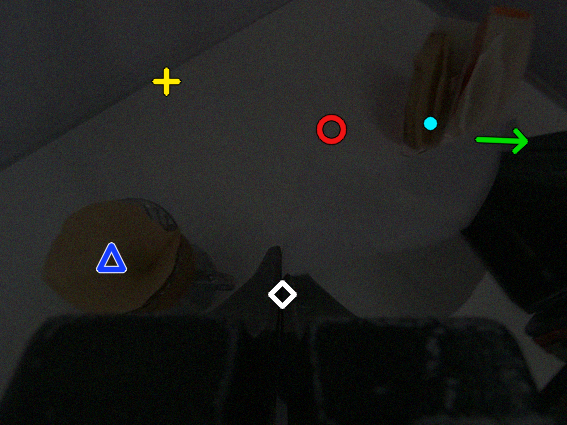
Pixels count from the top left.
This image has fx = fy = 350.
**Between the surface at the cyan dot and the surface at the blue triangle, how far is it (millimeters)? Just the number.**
456

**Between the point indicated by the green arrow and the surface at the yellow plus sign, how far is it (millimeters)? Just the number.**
578

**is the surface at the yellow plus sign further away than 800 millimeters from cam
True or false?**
false

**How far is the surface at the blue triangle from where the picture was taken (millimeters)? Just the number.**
342

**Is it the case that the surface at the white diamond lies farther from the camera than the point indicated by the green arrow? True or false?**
false

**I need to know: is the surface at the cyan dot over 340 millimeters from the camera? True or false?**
true

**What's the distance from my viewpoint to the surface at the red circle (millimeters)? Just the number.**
547

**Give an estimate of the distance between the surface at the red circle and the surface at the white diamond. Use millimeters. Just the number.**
483

